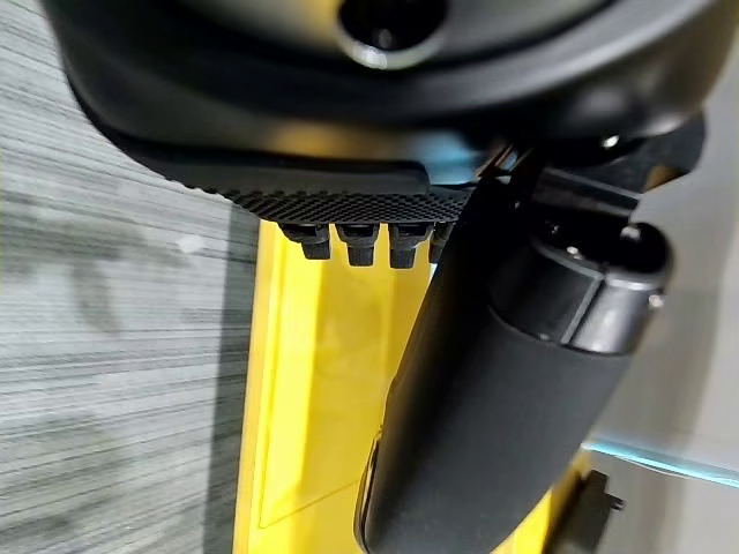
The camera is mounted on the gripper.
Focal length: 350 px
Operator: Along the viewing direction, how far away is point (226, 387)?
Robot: 26.5 in.
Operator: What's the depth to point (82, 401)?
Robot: 20.0 in.
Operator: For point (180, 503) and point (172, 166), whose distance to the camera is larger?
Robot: Point (180, 503).
